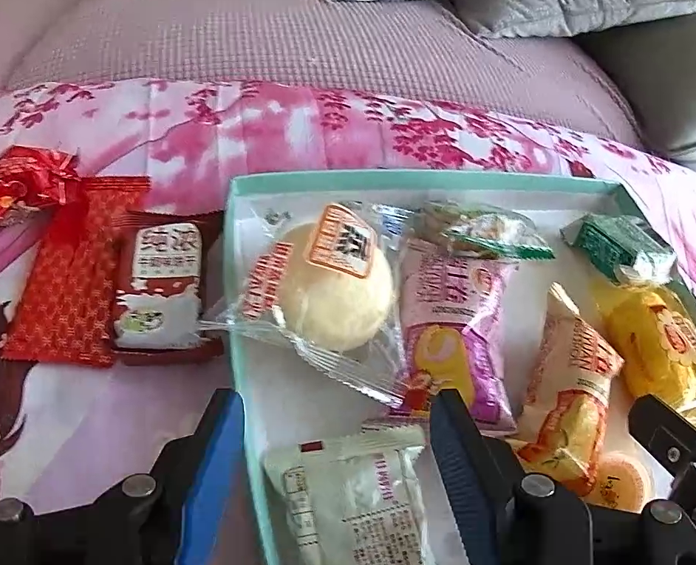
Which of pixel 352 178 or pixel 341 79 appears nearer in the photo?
pixel 352 178

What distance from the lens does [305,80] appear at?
1.146ft

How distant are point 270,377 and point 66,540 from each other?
13.3cm

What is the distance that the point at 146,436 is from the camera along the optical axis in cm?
16.8

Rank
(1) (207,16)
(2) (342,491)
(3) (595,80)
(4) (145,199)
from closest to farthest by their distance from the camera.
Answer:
1. (2) (342,491)
2. (4) (145,199)
3. (1) (207,16)
4. (3) (595,80)

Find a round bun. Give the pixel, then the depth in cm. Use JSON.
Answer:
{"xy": [336, 286], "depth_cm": 16.5}

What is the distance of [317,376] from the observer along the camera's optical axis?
0.197 meters

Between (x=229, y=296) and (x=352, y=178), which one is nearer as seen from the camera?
(x=229, y=296)

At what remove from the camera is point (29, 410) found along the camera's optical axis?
161 mm

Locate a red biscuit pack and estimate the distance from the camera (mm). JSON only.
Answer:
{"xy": [124, 279], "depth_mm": 183}

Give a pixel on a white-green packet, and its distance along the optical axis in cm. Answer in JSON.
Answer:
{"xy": [366, 523], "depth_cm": 15.0}

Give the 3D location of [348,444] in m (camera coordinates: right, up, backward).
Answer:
(0.000, -0.063, -0.170)

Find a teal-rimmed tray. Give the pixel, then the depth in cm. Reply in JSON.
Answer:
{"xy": [255, 368], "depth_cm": 19.0}

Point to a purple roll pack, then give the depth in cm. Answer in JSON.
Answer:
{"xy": [454, 323], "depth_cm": 18.4}

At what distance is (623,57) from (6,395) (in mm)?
686

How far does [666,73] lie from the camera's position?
41.3 centimetres

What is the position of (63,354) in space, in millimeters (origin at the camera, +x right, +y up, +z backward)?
(-130, -33, -176)

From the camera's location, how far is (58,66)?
0.323 m

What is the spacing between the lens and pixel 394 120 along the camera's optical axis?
31.5 centimetres

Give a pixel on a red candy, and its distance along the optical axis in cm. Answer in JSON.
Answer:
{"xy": [18, 190], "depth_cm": 19.2}

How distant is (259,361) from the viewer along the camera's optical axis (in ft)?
0.631

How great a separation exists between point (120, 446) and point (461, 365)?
14.4cm

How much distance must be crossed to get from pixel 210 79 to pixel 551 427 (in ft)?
1.110
